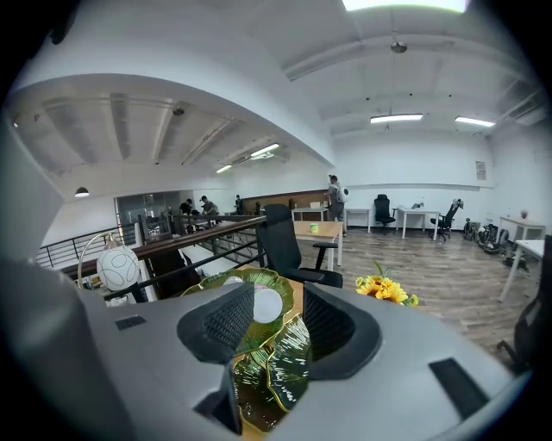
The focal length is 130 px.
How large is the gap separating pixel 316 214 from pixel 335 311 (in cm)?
467.6

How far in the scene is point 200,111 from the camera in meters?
2.218

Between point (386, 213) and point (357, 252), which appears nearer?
point (357, 252)

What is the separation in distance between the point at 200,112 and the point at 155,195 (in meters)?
3.776

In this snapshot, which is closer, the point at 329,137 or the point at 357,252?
the point at 357,252

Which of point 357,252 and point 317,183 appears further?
point 317,183

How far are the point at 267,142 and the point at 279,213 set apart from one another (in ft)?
12.740

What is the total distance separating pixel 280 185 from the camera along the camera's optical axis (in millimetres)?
5254

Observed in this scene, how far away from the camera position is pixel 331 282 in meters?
1.030

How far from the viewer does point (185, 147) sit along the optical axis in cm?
369.2

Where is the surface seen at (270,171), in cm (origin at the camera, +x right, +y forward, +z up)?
(-24.7, 537.0, 207.7)

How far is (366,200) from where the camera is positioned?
369.1cm

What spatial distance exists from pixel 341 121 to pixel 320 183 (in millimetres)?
2075

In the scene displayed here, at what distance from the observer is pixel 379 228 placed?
11.851 ft

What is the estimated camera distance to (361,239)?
3094 mm

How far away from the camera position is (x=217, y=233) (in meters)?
1.007

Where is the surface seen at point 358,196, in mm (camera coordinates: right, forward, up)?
(2656, 3806, 772)

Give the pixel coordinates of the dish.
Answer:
[258, 280]
